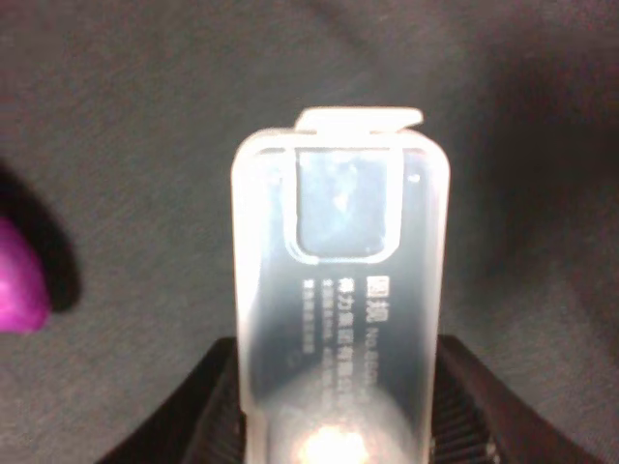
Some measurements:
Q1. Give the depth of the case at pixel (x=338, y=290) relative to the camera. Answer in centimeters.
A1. 9.4

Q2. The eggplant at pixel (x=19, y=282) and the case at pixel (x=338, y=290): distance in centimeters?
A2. 21.2

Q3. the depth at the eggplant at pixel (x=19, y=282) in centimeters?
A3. 25.9

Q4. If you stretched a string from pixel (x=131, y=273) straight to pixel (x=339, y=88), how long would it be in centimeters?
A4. 12.9

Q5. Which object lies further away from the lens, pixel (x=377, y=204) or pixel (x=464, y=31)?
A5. pixel (x=464, y=31)

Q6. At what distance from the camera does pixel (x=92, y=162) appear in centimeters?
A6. 26.3

